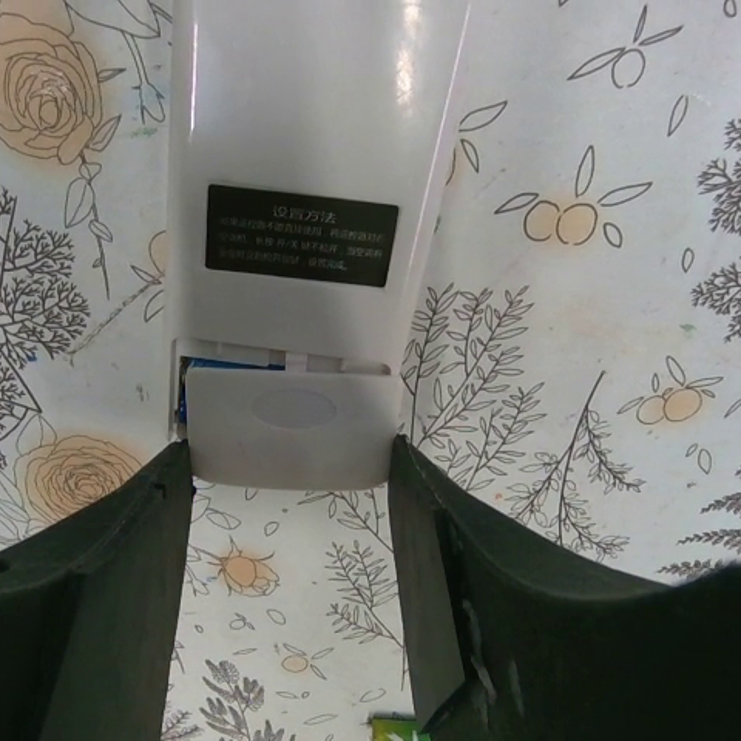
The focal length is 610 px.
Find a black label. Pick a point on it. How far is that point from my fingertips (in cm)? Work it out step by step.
Where the fingertips would meet: pixel (292, 455), depth ≈ 14.9 cm
Black label: pixel (309, 238), depth ≈ 11.8 cm
Forward = object depth - fingertip depth = 11.8 - 14.9 = -3.1 cm
Right of the fingertips ≈ 0.4 cm
Down from the fingertips ≈ -4.6 cm
Distance = √(forward² + right² + down²) = √((-3.1)² + 0.4² + (-4.6)²) = 5.6 cm
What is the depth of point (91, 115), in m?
0.125
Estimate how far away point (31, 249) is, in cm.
14.0
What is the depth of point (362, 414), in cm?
13.8
